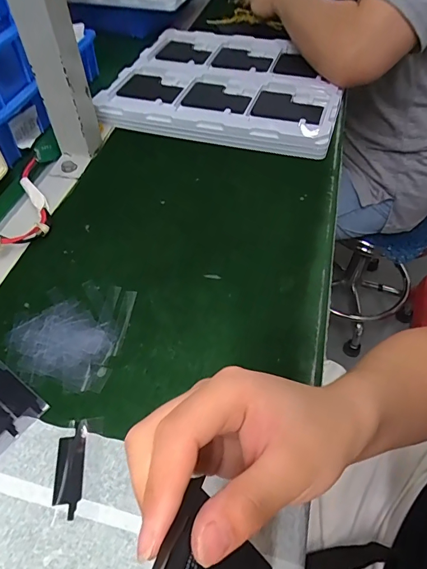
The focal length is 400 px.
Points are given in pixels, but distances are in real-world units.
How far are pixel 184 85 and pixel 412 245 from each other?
0.563 meters

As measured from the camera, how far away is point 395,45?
0.529 meters

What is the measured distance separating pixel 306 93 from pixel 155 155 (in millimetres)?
217

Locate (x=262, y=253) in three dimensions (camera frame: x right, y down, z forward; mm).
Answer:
(48, -30, 396)

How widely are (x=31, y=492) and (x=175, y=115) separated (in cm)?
43.7

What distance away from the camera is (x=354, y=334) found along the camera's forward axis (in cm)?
110.4

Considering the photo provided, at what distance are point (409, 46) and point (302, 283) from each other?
1.258ft

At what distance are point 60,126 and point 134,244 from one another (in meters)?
0.185

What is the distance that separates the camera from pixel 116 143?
0.526 meters

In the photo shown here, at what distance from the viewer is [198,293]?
36.6 cm

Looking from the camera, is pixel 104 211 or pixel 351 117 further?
pixel 351 117

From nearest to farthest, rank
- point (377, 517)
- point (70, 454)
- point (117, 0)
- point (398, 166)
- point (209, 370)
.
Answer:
point (70, 454) → point (209, 370) → point (377, 517) → point (117, 0) → point (398, 166)

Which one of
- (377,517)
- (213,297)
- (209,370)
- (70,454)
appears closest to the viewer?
(70,454)

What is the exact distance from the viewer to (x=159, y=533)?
135 mm

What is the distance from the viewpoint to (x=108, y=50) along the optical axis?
2.478 feet

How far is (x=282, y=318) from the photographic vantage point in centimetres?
34.4

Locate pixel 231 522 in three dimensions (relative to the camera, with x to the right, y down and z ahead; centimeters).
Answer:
(0.6, 8.5, 14.3)

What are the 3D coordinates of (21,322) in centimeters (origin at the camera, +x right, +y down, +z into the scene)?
(-16.8, 3.3, 35.1)

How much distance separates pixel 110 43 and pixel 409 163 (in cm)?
58.9

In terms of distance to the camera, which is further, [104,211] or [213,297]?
[104,211]

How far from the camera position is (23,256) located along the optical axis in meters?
0.394

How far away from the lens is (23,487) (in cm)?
26.9
